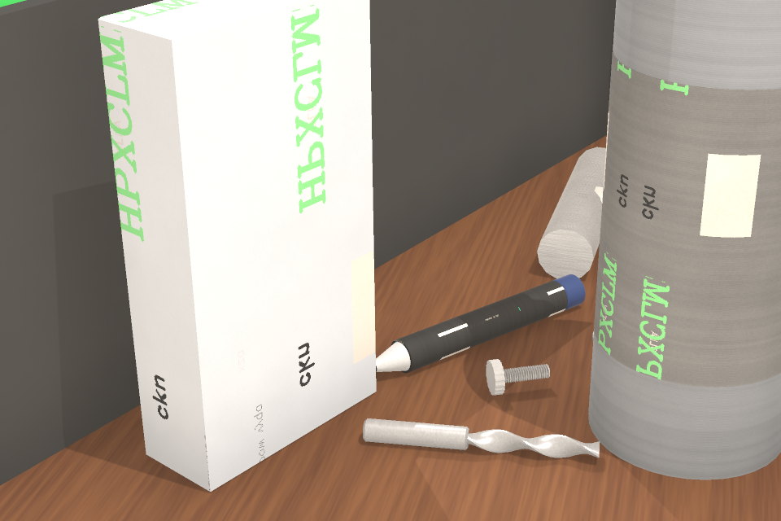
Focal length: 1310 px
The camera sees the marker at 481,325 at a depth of 564mm.
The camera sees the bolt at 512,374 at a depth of 533mm.
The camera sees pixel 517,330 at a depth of 584mm.
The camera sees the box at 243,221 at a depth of 449mm.
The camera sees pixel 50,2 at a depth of 443mm.
